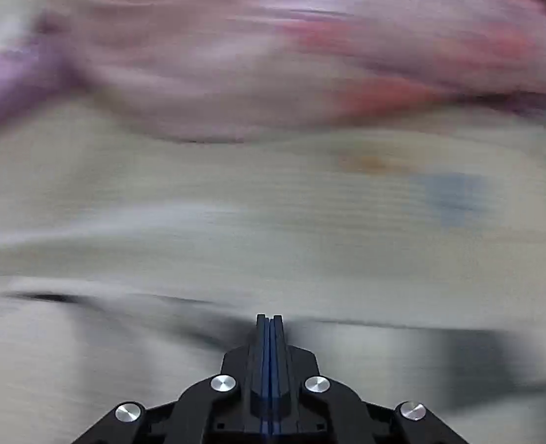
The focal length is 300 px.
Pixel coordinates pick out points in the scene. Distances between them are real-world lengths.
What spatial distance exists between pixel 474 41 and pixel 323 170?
21.4cm

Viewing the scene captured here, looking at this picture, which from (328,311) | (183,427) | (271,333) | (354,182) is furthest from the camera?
(354,182)

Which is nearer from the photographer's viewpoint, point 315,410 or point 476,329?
point 315,410

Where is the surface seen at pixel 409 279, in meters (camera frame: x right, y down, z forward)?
(0.082, 0.033, 0.168)

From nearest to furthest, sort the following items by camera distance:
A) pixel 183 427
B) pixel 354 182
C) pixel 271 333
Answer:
pixel 183 427, pixel 271 333, pixel 354 182

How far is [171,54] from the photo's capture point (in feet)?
1.058

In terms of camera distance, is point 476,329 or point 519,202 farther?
point 519,202

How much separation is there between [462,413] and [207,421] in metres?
0.132

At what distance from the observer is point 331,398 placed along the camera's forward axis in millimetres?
70

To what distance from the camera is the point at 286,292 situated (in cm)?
17.0

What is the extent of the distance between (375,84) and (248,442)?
26.3 cm

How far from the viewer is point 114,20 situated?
33.7 centimetres

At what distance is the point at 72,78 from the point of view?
379 mm

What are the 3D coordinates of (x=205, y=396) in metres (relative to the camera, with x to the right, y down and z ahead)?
(-0.018, 0.047, 0.071)

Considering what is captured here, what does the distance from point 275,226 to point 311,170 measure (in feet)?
0.208

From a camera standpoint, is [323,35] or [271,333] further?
[323,35]

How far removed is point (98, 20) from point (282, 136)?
0.384 m

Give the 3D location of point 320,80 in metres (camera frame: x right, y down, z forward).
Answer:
(0.040, -0.120, 0.236)

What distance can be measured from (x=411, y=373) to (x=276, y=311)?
8.1 cm

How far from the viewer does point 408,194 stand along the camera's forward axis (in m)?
0.217

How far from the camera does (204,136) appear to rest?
26.9 centimetres

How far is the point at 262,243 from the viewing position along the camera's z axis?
197mm

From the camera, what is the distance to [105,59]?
0.349m
